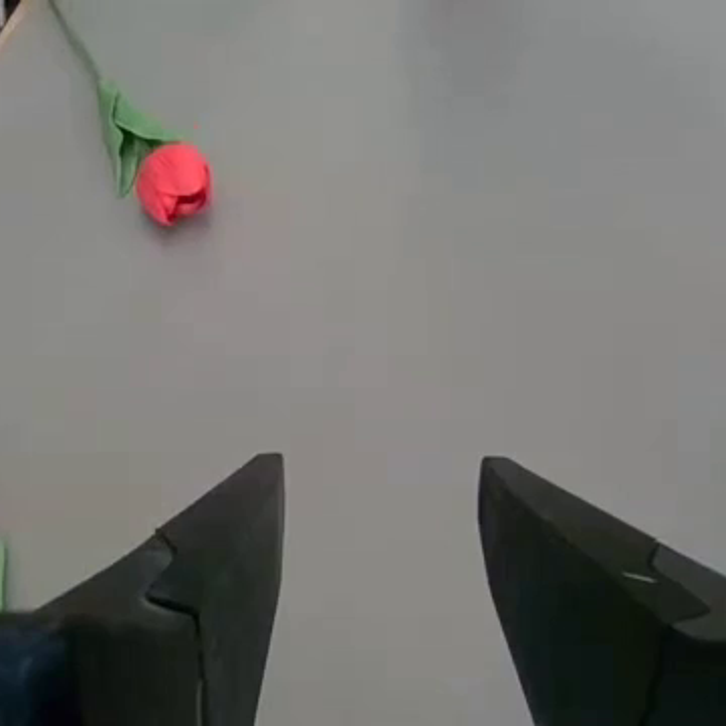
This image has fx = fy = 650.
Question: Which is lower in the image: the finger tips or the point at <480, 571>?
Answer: the point at <480, 571>

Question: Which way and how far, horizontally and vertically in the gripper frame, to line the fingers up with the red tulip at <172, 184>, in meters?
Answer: left: 0.088, then up: 0.027

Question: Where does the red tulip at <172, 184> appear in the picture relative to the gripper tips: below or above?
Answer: above

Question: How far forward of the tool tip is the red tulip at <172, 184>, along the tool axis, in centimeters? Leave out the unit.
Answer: 23.9

